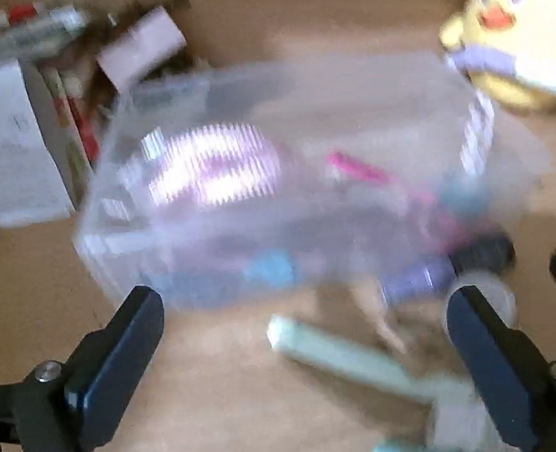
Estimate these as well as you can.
Compared with the surface at <388, 170>, is the surface at <58, 322> farther from the camera?
Answer: No
in the picture how much farther away the surface at <548, 112> is than the surface at <525, 0>
(in metres) Roughly is fine.
Answer: 0.09 metres
What is the distance between the camera and the surface at <255, 158> (metres)? Roughly is fine.
Answer: 0.15 metres
Report the depth value at the surface at <238, 295>. (in metres) Roughly is fine.
Answer: 0.21 metres
What depth does the camera see the surface at <489, 12> at (metres)? Roughly is fine.
Answer: 0.30 metres
